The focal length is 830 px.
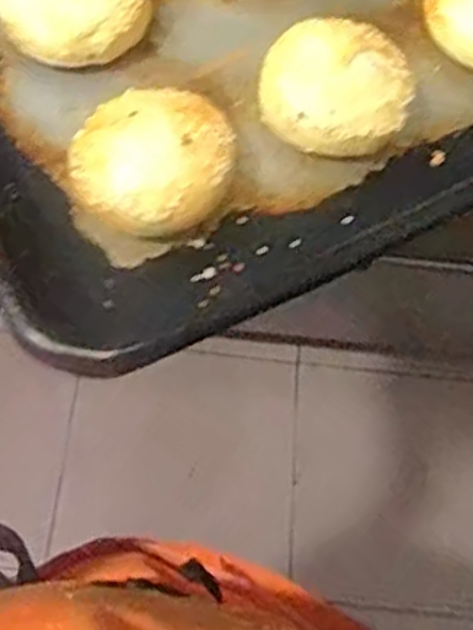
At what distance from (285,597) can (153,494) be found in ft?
3.320

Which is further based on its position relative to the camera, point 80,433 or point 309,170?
point 80,433

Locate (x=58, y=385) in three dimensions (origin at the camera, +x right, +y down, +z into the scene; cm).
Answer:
(-33.2, 12.9, 157.6)

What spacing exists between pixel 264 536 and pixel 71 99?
1267mm

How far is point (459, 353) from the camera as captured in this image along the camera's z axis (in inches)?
64.98

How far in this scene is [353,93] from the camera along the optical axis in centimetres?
31.2

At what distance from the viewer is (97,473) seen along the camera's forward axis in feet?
5.101

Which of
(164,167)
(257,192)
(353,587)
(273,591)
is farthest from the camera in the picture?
(353,587)

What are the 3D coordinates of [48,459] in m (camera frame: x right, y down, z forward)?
(-0.342, 0.258, 1.553)

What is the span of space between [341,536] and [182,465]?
30.1 cm

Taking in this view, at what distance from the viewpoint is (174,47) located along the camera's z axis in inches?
13.91

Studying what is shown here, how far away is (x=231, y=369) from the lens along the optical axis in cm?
160.7

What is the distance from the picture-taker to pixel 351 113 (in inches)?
12.31

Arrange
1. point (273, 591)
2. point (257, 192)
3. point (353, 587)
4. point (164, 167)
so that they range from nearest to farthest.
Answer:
point (164, 167) → point (257, 192) → point (273, 591) → point (353, 587)

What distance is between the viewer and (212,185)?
30.1cm

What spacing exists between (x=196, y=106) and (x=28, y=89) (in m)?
0.078

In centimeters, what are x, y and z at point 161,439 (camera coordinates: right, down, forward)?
(-13.8, 22.3, 157.2)

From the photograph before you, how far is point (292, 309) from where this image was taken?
1618 mm

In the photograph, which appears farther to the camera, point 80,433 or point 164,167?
point 80,433

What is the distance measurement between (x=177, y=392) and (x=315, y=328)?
29.3cm

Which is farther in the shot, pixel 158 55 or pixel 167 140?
pixel 158 55

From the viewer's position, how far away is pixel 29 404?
1.567m

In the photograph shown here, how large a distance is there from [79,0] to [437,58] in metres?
0.158
